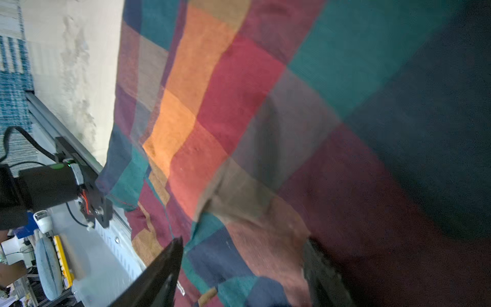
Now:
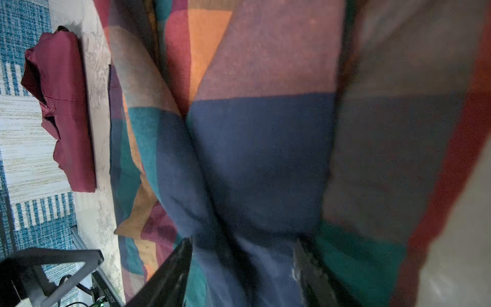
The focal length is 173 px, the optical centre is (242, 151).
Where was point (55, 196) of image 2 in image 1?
[0, 37]
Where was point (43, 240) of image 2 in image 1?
out of view
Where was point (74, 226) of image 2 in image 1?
[30, 92]
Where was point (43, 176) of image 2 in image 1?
out of view
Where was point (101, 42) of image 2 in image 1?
out of view
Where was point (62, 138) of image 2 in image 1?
out of view
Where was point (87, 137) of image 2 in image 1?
out of view
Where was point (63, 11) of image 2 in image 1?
out of view
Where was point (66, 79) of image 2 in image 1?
out of view
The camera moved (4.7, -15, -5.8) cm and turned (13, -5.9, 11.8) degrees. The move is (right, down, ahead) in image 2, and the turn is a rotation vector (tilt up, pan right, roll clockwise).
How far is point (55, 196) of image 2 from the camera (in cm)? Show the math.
In image 1: (0, 37)
Lens distortion: small, but non-square pixels can throw off triangulation
Depth by eye ≈ 50.1 cm
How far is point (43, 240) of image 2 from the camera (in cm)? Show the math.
In image 1: out of view, so can't triangulate
Depth by eye ≈ 49.4 cm
